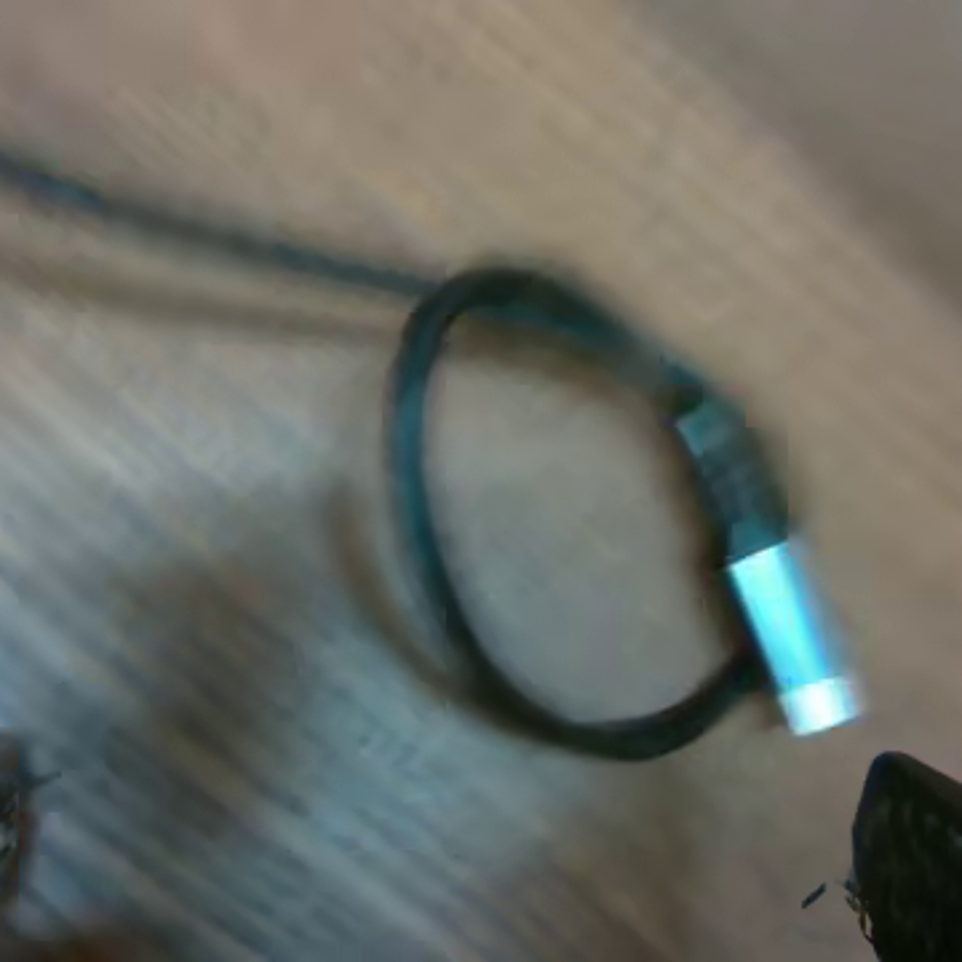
lateral gap to the silver-tipped plug at [784, 629] ... right by 5cm
viewer distance to the silver-tipped plug at [784, 629] ... 13cm
